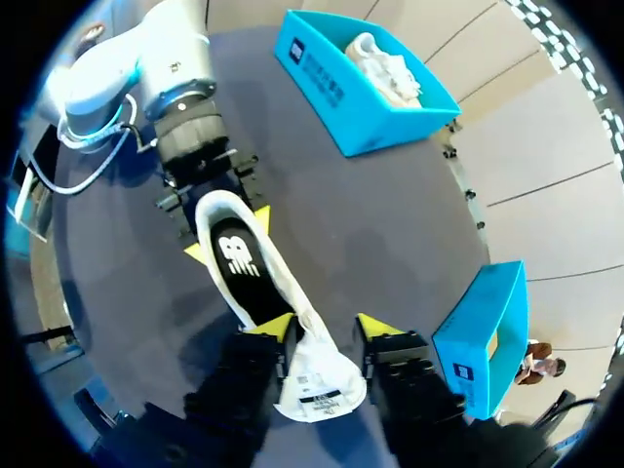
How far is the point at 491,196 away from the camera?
1519mm

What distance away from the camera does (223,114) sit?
28.7cm

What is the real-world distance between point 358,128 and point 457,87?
2436 millimetres

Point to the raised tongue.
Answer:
[318,375]

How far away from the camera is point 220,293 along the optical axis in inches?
9.86

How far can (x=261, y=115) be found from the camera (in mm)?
312

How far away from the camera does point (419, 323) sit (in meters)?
0.362

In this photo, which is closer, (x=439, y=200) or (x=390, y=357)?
(x=390, y=357)

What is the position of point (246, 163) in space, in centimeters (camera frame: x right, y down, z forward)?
(-9.0, -8.7, 20.9)

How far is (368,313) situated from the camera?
1.064ft

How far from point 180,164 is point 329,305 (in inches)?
10.57

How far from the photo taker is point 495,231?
157.4 centimetres

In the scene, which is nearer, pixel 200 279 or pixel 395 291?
pixel 200 279

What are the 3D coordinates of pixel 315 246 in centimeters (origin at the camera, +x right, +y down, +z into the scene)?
(-1.6, 1.0, 31.1)

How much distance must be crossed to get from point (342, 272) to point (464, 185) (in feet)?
7.127

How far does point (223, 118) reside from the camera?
286mm

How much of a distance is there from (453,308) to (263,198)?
18.56 inches

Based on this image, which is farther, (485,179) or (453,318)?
(485,179)
